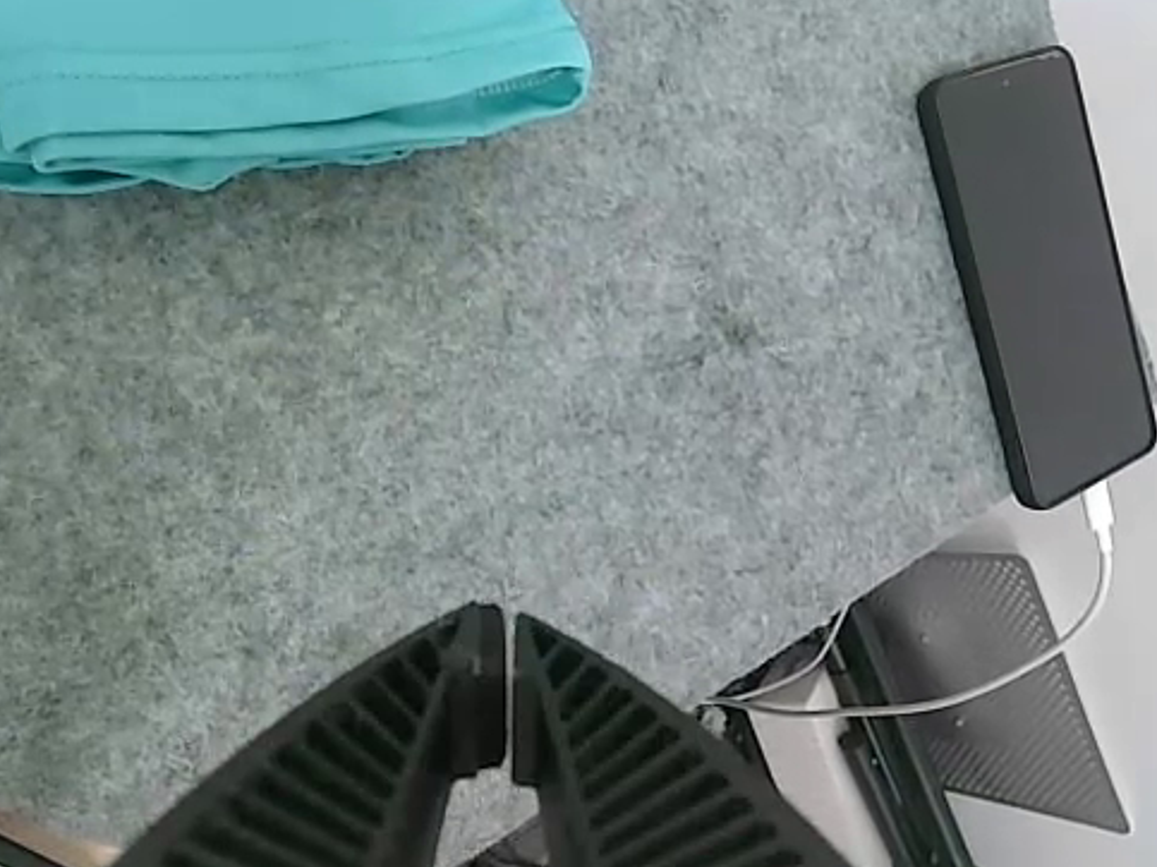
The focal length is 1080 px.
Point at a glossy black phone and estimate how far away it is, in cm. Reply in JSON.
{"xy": [1038, 274], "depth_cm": 41.2}
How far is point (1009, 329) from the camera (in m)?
0.404
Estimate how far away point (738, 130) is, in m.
0.350
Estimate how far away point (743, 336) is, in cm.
35.0
